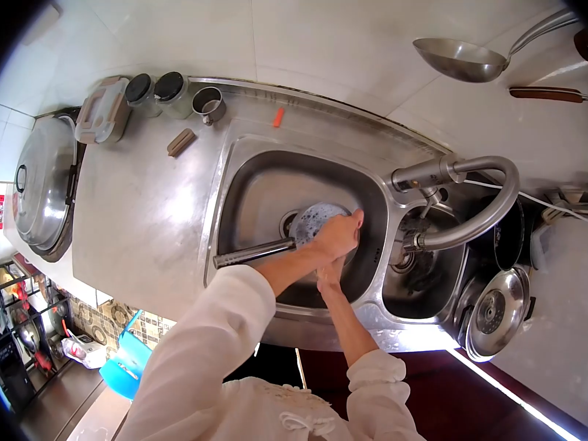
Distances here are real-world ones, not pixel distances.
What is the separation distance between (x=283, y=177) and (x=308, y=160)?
89 mm

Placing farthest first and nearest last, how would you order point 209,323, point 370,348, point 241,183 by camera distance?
point 241,183 → point 370,348 → point 209,323

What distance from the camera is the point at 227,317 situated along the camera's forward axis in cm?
23.0

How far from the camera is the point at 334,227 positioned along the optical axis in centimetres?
41.5

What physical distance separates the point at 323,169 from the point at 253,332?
0.53m

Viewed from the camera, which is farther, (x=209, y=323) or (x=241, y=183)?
(x=241, y=183)

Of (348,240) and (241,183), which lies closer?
(348,240)

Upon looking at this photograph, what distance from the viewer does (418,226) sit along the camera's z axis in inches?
25.28

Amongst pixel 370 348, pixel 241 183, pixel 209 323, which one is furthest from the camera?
pixel 241 183

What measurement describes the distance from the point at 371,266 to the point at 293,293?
0.54m

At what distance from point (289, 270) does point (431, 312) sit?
1.798 feet

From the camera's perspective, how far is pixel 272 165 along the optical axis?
0.64m

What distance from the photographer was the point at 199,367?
175 millimetres

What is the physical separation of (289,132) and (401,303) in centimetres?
62.2

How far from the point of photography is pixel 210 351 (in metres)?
0.20

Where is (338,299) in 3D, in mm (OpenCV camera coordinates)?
(85, 151, 409)

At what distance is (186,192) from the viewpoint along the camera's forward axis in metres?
0.48

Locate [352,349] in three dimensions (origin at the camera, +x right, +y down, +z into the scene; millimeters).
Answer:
(103, 233, 354)

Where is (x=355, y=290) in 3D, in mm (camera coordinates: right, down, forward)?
(166, 188, 578)

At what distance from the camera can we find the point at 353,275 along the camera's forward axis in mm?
628

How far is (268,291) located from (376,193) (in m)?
0.40

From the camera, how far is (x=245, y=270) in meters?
0.29
